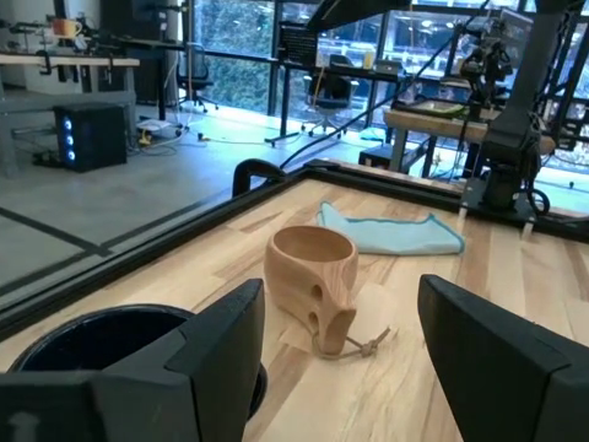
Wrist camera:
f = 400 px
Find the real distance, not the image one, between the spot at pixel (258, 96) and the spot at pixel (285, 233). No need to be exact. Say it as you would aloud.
Four thousand six hundred nineteen millimetres
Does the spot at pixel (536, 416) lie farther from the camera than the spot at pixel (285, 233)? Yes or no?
No
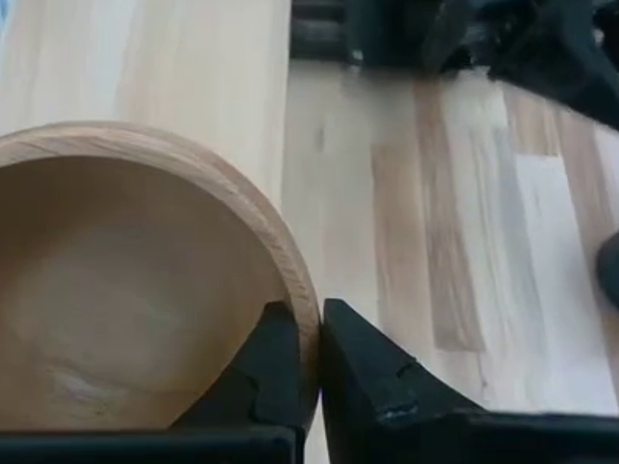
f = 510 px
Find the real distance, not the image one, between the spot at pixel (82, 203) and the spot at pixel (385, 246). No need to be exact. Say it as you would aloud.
Three hundred fifty millimetres
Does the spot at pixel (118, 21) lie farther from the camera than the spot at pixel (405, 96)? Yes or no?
No
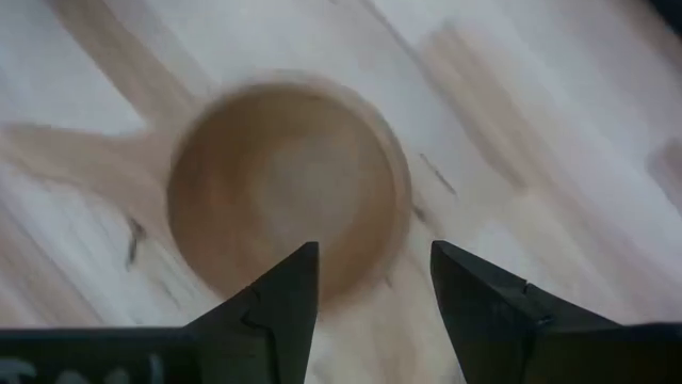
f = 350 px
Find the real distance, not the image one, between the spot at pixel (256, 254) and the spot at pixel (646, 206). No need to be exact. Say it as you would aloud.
One hundred ninety-nine millimetres
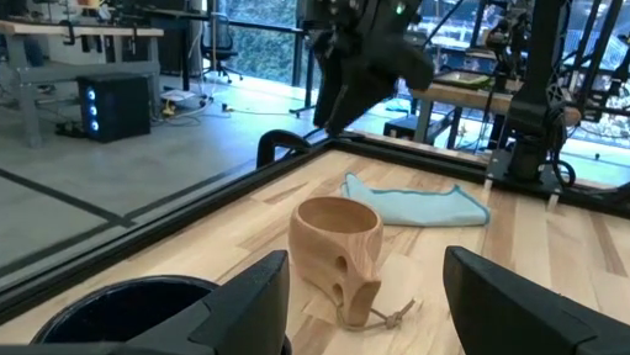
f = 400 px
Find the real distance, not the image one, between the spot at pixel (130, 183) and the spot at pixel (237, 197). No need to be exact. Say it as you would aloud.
Two thousand one hundred forty-nine millimetres
